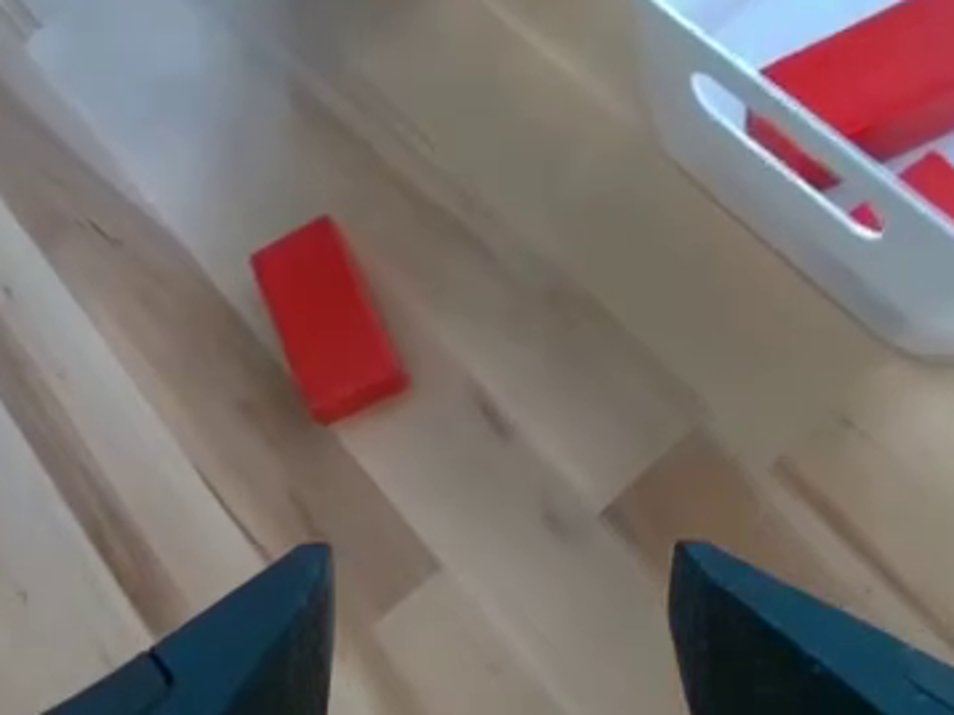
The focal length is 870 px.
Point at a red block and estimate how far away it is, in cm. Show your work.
Pixel: (339, 348)
Edge pixels: (286, 236), (363, 406)
Span in the image = sqrt((363 - 286)^2 + (406 - 236)^2) = 187 px
Actual span: about 6.3 cm
Depth = focal length * actual span / span in the image = 870 * 6.3 / 187 = 29.3 cm
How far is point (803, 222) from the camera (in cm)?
22.6
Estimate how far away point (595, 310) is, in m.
0.269
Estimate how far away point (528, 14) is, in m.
0.300
